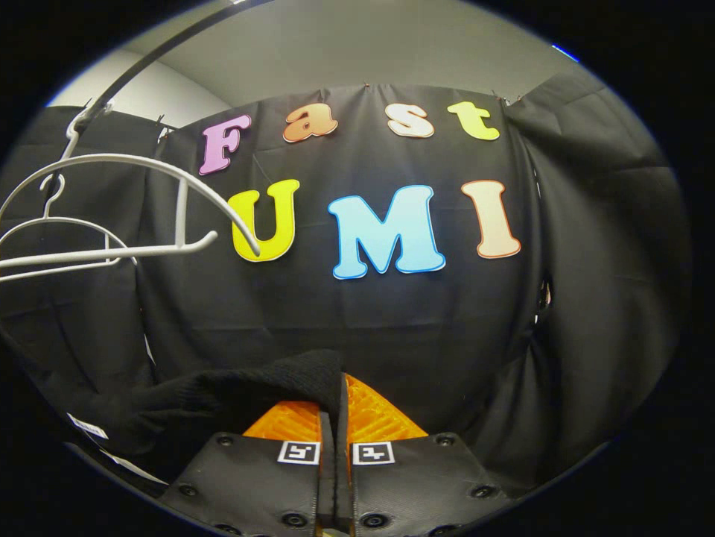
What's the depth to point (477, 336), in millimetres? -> 673 millimetres
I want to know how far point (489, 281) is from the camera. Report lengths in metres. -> 0.674 metres
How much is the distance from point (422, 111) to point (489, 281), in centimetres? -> 79.9 centimetres
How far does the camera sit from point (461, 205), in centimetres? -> 70.0 centimetres
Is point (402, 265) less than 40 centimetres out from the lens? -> nope
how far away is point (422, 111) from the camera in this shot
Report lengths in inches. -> 30.1 inches
